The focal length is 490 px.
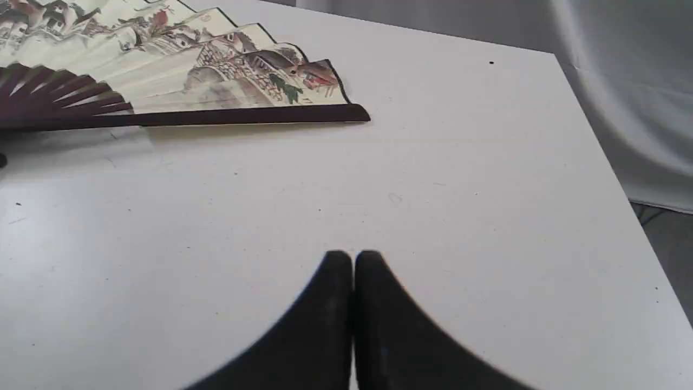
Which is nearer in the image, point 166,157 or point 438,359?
point 438,359

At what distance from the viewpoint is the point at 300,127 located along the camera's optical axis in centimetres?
44.0

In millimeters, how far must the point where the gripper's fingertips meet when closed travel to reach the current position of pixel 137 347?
196

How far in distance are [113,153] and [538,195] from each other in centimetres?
34.6

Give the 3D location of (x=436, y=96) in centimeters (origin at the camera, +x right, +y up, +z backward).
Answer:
(9.0, 7.8, -51.9)

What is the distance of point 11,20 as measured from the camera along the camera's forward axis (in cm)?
49.7

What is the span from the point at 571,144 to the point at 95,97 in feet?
1.428

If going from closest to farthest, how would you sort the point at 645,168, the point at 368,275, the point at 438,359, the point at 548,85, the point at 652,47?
the point at 438,359 → the point at 368,275 → the point at 548,85 → the point at 652,47 → the point at 645,168

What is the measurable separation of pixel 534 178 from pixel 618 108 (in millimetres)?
1263

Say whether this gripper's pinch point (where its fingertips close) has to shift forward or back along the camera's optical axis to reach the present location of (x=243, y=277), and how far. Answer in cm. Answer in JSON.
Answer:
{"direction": "forward", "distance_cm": 18.8}

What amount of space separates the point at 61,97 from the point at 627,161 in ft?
5.443

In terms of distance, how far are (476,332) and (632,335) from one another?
0.107 m

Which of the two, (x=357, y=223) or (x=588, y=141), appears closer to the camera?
(x=357, y=223)

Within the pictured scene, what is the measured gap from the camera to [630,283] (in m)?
0.357

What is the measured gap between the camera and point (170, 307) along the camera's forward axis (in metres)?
0.286

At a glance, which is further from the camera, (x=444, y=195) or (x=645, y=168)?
(x=645, y=168)

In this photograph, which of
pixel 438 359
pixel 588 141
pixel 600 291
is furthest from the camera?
pixel 588 141

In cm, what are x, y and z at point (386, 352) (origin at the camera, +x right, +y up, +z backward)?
(0.5, -2.6, -7.0)

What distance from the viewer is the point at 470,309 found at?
1.040ft

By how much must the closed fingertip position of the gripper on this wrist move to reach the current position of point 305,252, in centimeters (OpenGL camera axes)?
(-3.2, -2.7, -21.0)

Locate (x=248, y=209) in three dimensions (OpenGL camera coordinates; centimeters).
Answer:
(-7.5, -2.9, -35.3)

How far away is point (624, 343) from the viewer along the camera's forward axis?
31.5cm

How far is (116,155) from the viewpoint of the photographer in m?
0.376

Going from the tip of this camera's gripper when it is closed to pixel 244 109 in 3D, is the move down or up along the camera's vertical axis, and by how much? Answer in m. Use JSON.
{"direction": "up", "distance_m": 0.082}

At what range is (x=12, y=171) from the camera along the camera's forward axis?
13.68 inches

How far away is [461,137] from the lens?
1.527 ft

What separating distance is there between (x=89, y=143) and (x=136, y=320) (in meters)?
0.170
